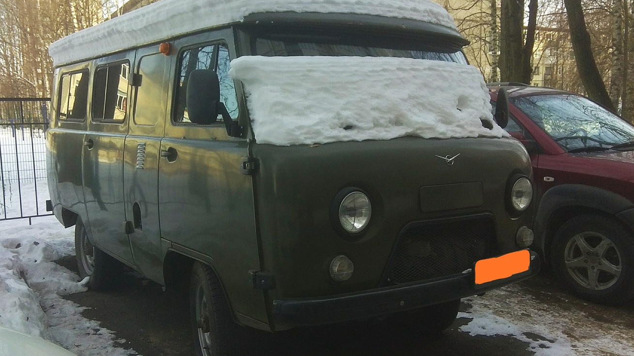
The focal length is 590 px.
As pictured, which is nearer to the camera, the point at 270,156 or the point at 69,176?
the point at 270,156

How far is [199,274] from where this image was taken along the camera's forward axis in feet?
11.9

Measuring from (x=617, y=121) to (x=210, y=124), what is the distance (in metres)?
4.60

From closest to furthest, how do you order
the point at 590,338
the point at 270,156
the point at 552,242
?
the point at 270,156 → the point at 590,338 → the point at 552,242

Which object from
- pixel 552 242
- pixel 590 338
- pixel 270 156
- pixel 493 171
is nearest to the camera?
pixel 270 156

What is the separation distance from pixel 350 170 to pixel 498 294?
314cm

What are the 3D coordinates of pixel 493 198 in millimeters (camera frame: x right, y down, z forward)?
(1022, 118, 3483)

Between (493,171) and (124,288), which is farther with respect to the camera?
(124,288)

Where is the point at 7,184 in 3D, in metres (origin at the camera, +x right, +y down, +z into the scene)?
(-5.22, 0.11, 9.81)

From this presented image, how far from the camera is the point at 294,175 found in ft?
9.35

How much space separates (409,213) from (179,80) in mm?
1766

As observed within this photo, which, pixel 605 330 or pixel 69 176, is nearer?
pixel 605 330

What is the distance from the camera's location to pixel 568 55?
3090 cm

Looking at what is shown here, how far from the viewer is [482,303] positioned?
528 centimetres

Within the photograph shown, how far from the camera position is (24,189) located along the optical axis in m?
9.92

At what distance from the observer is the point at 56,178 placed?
6.18 metres

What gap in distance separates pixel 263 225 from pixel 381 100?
1.01 m

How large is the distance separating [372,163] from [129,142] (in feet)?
7.01

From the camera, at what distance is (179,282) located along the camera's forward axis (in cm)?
415

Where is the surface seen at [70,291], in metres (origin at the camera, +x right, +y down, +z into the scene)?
(-2.43, 1.13, 5.75)

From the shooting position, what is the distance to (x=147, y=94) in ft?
13.9

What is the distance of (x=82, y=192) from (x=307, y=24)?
3.06 metres

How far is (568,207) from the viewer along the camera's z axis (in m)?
5.32
